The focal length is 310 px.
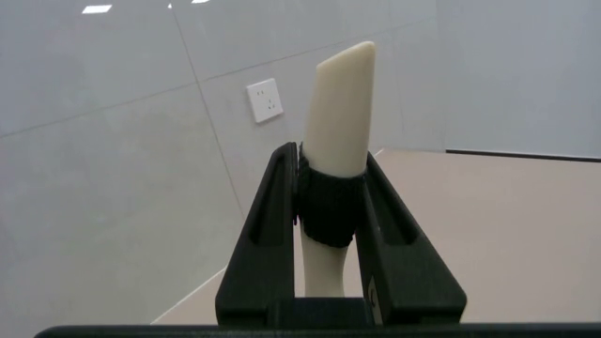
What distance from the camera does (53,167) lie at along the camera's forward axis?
45.0 centimetres

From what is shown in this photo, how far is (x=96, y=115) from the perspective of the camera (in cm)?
47.4

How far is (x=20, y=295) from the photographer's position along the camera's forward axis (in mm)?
452

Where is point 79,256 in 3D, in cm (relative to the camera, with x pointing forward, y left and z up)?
(50.0, 36.3, -13.8)

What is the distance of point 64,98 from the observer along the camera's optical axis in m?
0.444

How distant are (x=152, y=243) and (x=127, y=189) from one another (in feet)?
0.394

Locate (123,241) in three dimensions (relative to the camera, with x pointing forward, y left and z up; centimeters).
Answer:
(54.5, 31.6, -12.3)

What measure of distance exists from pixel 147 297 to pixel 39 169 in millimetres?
296

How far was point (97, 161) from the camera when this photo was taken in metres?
0.486

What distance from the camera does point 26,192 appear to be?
441mm

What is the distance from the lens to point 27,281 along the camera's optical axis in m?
0.457

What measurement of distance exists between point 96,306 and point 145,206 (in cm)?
18.6

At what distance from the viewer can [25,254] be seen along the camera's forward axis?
454 millimetres

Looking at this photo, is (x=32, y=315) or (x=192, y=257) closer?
(x=32, y=315)

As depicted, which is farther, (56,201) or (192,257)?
(192,257)

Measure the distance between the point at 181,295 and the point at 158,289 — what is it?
0.200 ft

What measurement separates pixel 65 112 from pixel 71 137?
0.037 m

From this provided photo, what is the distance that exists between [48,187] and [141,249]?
0.185m

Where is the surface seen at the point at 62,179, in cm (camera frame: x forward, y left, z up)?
(46.1, 36.0, -1.1)

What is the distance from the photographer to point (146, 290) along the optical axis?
0.583 m

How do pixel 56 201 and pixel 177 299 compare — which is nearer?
pixel 56 201
